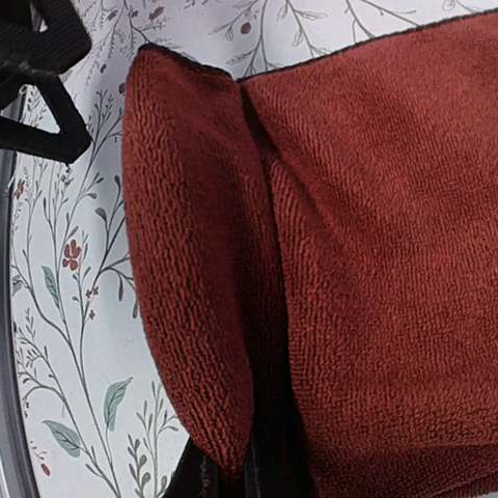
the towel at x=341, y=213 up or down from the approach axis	up
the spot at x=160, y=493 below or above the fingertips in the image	below
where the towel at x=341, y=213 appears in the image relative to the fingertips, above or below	above
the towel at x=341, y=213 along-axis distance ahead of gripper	1.2 inches
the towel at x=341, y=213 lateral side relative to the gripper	right
